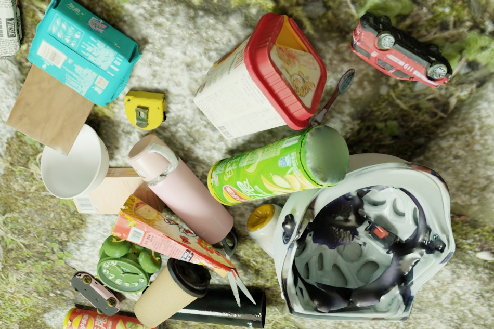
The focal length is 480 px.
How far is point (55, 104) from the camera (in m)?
0.676
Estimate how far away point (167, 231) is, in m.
0.719
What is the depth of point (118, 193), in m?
0.790
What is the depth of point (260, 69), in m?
0.515
